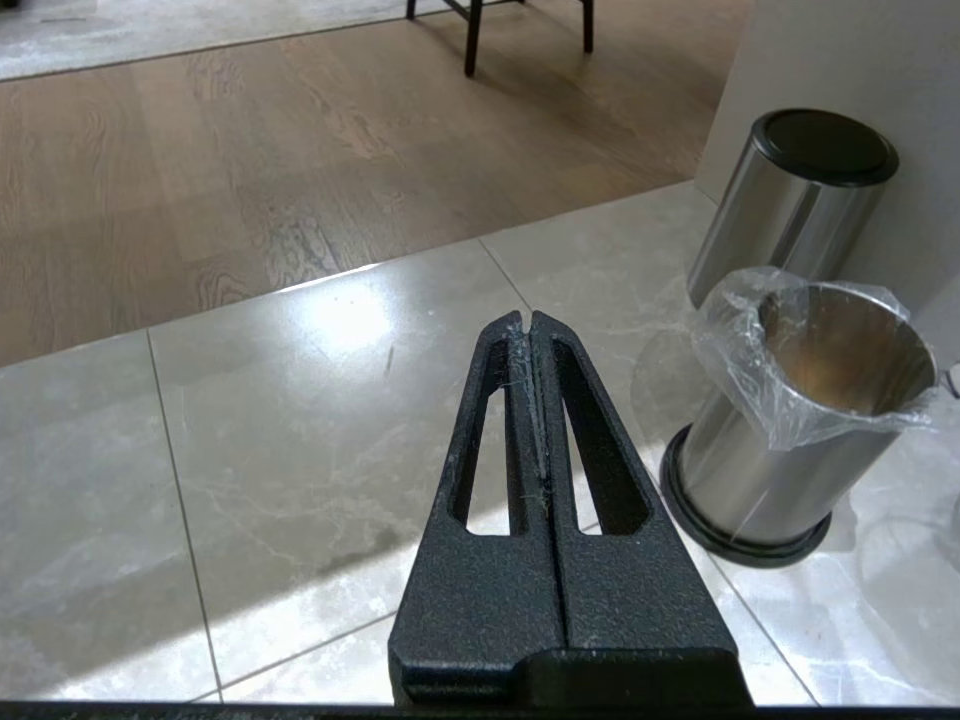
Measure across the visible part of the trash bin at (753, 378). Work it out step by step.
Physical span ~ 23.7 cm
Edge pixels: (698, 324), (856, 479)
Apparent span = sqrt((856 - 698)**2 + (479 - 324)**2) = 221 px
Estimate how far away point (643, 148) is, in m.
1.517
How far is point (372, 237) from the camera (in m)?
1.269
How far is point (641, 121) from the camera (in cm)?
160.3
